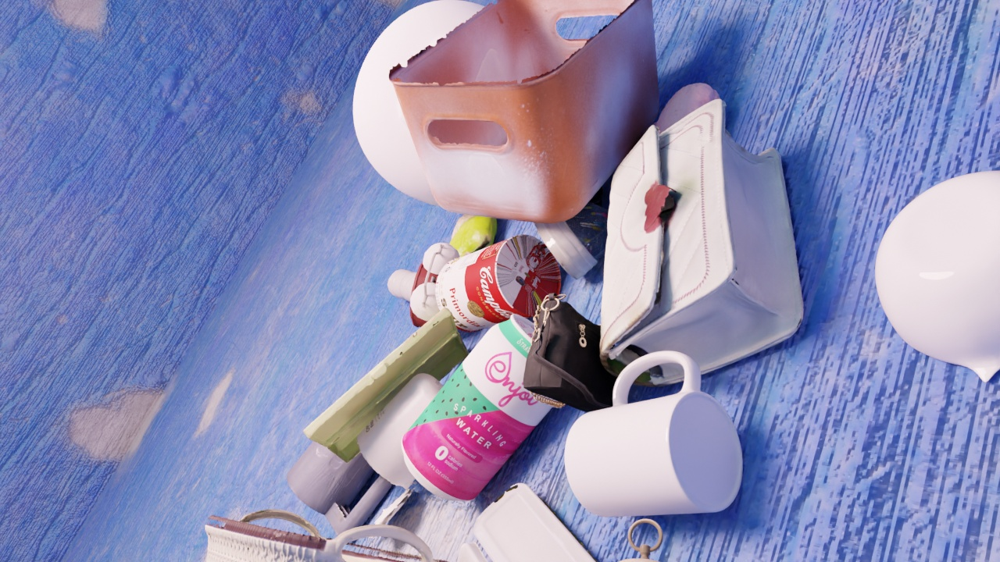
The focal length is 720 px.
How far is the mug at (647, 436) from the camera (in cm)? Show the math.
Edge pixels: (563, 449), (741, 449)
Physical span ≈ 12.0 cm
Apparent span = 741 - 563 = 178 px
Distance from the camera = focal length * physical span / apparent span = 720 * 12.0 / 178 = 48.5 cm
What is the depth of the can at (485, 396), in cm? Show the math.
Edge pixels: (533, 327), (410, 472)
Physical span ≈ 17.4 cm
Apparent span = sqrt((533 - 410)^2 + (472 - 327)^2) = 190 px
Distance from the camera = focal length * physical span / apparent span = 720 * 17.4 / 190 = 65.9 cm
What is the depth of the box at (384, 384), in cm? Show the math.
Edge pixels: (323, 446), (457, 328)
Physical span ≈ 18.9 cm
Apparent span = sqrt((457 - 323)^2 + (446 - 328)^2) = 179 px
Distance from the camera = focal length * physical span / apparent span = 720 * 18.9 / 179 = 76.0 cm
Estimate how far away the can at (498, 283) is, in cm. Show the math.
Edge pixels: (440, 307), (557, 262)
Physical span ≈ 13.6 cm
Apparent span = sqrt((557 - 440)^2 + (307 - 262)^2) = 125 px
Distance from the camera = focal length * physical span / apparent span = 720 * 13.6 / 125 = 78.3 cm
